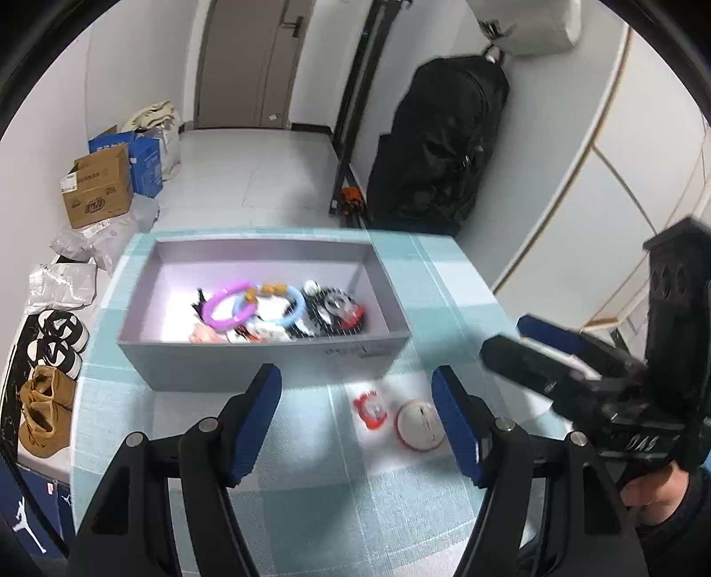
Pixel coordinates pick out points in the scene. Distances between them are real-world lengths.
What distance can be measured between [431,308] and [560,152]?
0.35 metres

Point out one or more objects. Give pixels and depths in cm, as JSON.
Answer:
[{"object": "grey box", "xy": [266, 355], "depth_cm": 14.4}, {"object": "red trinket", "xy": [371, 408], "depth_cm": 17.7}]

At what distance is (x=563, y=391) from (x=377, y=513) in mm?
133

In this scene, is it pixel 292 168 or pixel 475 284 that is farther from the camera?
pixel 292 168

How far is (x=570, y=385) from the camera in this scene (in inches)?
3.12

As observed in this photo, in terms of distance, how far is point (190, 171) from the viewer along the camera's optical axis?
3.895ft

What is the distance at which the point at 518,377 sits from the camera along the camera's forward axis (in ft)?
0.33

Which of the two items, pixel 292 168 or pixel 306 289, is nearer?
pixel 306 289

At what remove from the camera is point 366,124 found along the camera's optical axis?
1132mm

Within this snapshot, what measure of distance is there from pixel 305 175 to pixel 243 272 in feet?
4.50

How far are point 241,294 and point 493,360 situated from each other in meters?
0.20

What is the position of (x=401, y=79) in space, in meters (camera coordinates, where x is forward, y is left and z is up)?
(0.783, -0.179, 0.864)

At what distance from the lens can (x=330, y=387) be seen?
0.19 metres

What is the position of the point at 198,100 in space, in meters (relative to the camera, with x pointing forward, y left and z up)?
(1.521, 1.300, 1.689)

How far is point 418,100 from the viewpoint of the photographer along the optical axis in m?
0.41

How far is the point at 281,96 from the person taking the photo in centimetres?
172.9

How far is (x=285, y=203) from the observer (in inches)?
44.69

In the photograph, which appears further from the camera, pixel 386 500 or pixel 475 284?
pixel 475 284
